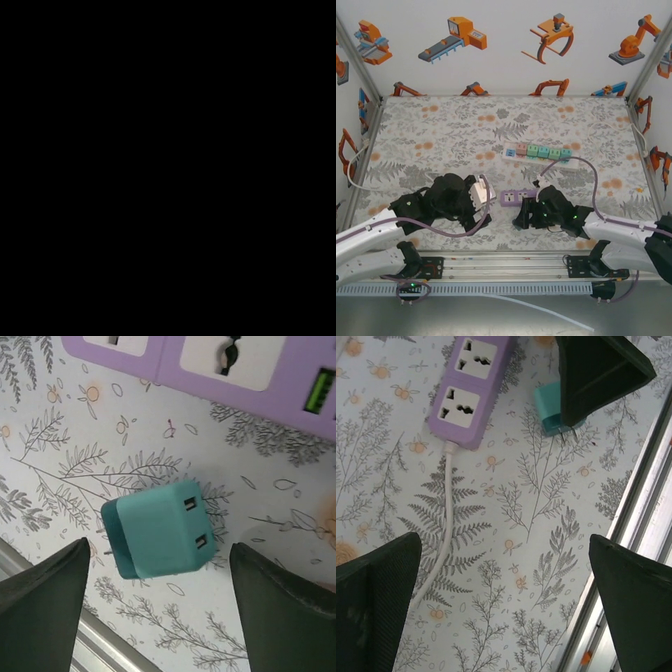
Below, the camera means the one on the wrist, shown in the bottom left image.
Query: Measured side to side, is the teal plug seen at 157,528 larger than 2.3 cm? Answer yes or no.
Result: Yes
Query: Which one is farther, camera-wise: the teal plug seen at 157,528 or the purple socket strip seen at 268,352?
Result: teal plug
